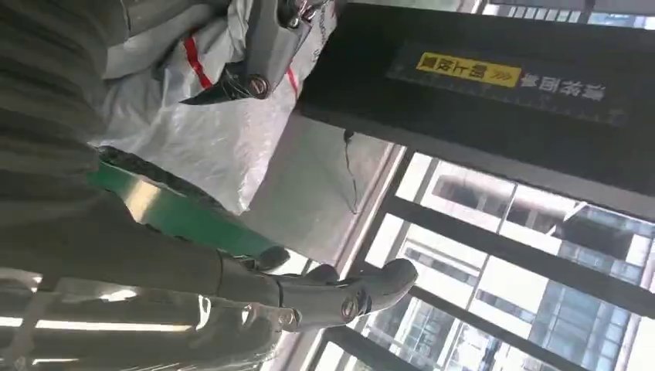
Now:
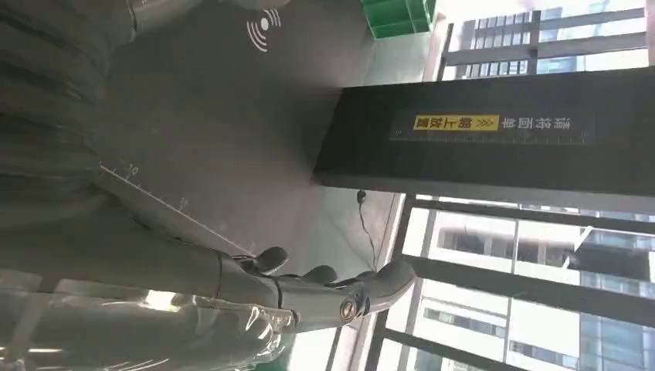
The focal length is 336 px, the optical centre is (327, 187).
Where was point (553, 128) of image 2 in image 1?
[580, 96]
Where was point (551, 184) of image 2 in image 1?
[557, 163]
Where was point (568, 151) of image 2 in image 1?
[589, 128]
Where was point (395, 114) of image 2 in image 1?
[402, 46]
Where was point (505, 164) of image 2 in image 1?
[511, 129]
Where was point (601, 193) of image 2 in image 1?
[610, 185]
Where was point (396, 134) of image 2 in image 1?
[395, 71]
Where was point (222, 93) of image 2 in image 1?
out of view
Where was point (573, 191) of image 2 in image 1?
[579, 176]
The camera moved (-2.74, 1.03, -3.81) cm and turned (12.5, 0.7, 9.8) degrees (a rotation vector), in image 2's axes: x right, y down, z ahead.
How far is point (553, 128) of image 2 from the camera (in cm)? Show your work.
Match in image 1: (580, 96)
Lens distortion: small
Corrected for the turn = (580, 96) rotated by (-12.5, -0.7, -9.8) degrees = (550, 133)
Parallax in y = 133 - 128 = 5 px, too small to triangulate
Depth: about 30.1 cm
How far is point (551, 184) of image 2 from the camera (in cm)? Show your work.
Match in image 1: (557, 163)
Lens distortion: small
Corrected for the turn = (557, 163) rotated by (-12.5, -0.7, -9.8) degrees = (549, 198)
Parallax in y = 198 - 184 = 14 px
Pixels from centre = 198 - 187 = 11 px
Depth = (focal length * move down - pixels from centre * move ahead) / parallax = (336 * 1.03 - 11 * (-3.81)) / 14 = (346.08 - (-41.91)) / 14 = 387.99 / 14 = 27.7 cm
